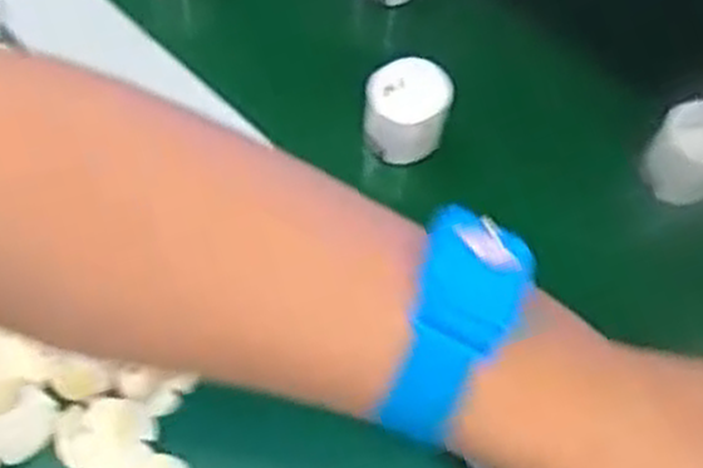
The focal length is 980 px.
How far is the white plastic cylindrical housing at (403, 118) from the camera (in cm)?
39.8
